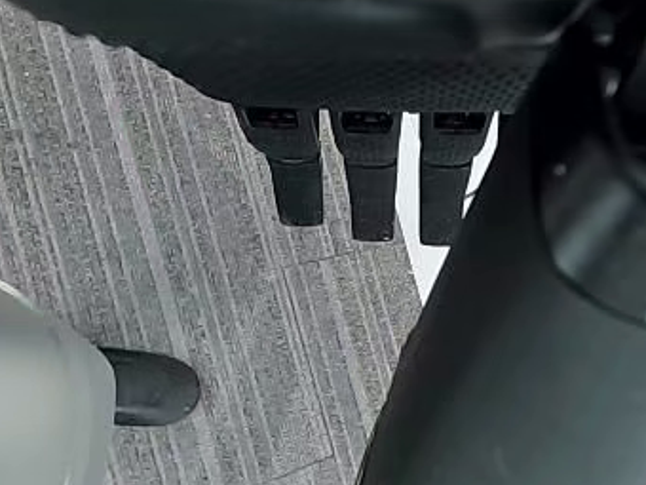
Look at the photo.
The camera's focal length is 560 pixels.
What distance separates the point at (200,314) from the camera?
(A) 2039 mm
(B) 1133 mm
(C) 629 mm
C
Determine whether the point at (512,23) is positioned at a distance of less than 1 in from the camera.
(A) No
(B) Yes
A
